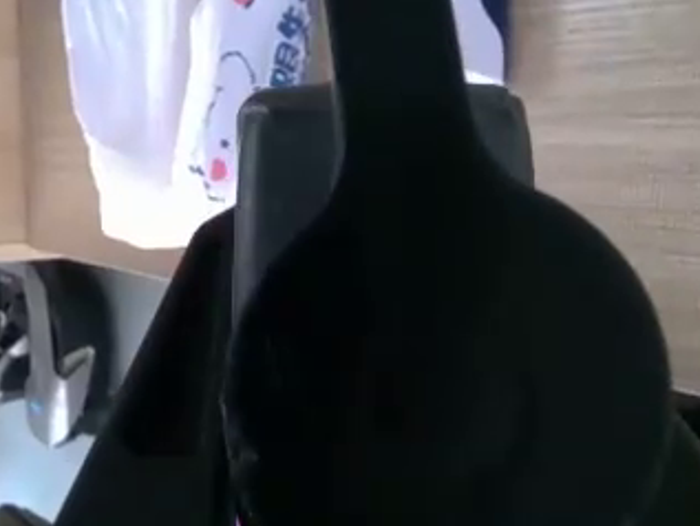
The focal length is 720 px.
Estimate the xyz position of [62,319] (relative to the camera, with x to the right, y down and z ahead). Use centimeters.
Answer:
(-73.1, 14.2, 178.7)

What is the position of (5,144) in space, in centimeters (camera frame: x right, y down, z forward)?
(-40.7, -14.0, 82.5)

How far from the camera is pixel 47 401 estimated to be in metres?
1.804

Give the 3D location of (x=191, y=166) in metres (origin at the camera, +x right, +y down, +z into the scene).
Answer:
(-0.104, -0.063, 0.465)

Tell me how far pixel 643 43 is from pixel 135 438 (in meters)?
0.351

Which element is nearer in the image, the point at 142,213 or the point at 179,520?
the point at 179,520

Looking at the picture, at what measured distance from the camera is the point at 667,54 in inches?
14.04

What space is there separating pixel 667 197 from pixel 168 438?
0.330m

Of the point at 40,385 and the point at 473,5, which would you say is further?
the point at 40,385

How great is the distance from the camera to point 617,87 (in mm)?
373

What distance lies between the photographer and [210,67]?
445 millimetres

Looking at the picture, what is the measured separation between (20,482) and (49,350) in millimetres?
822

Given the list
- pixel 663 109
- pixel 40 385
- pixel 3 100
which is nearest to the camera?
pixel 663 109

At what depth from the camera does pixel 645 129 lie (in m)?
0.365

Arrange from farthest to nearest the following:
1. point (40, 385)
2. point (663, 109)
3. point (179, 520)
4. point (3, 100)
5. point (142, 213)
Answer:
1. point (40, 385)
2. point (3, 100)
3. point (142, 213)
4. point (663, 109)
5. point (179, 520)

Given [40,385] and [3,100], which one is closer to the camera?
[3,100]

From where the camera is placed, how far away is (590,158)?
0.384 m

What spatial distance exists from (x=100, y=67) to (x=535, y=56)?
343 mm

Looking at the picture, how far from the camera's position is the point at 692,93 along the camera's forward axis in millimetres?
351

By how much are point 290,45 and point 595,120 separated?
209 millimetres

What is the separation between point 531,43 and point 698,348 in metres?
0.180

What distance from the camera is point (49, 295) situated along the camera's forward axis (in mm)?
1762

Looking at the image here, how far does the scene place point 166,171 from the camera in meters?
0.572
